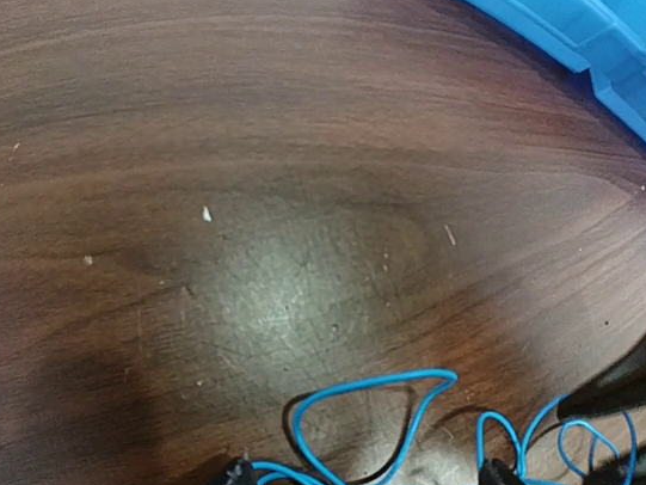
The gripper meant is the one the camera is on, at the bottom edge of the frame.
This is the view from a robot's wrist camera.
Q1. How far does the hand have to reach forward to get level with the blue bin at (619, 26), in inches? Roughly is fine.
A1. 6 inches

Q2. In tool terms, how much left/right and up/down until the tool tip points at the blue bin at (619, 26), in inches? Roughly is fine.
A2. Right: 6 inches, up: 6 inches

